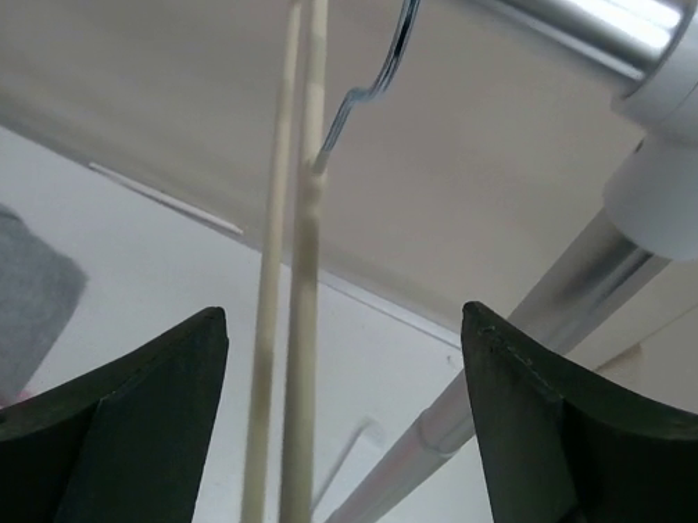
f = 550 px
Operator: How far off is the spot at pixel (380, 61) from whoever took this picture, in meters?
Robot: 0.538 meters
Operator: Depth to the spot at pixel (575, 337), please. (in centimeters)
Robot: 14.9 centimeters
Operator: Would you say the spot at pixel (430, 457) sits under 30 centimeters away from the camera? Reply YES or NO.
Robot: YES
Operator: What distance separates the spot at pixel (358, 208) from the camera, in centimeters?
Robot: 70.5 centimeters
